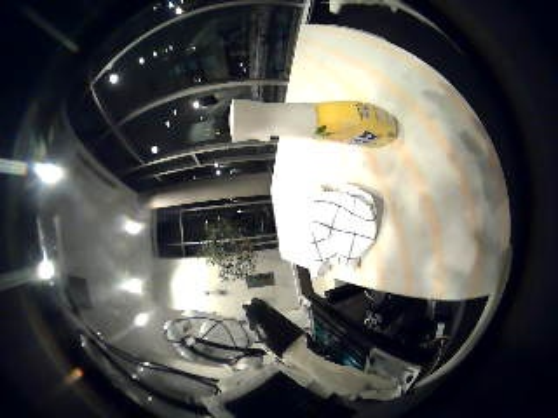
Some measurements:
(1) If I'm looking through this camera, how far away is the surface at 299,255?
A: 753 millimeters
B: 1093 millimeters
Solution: A
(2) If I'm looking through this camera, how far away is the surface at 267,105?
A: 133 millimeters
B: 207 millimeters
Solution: A
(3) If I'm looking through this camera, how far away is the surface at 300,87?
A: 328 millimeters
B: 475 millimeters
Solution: B
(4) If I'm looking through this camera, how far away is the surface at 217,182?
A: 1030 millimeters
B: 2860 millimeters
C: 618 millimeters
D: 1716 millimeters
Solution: B
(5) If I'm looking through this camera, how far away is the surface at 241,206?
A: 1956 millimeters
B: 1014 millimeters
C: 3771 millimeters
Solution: C
